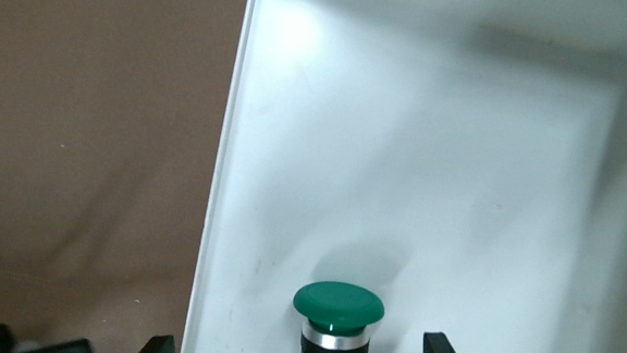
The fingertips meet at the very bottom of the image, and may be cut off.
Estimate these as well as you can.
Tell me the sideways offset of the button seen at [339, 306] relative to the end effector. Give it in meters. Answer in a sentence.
Measured sideways from the fingers, the position of the button seen at [339, 306] is 0.016 meters to the right.

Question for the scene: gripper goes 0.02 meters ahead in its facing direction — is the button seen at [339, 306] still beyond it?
no

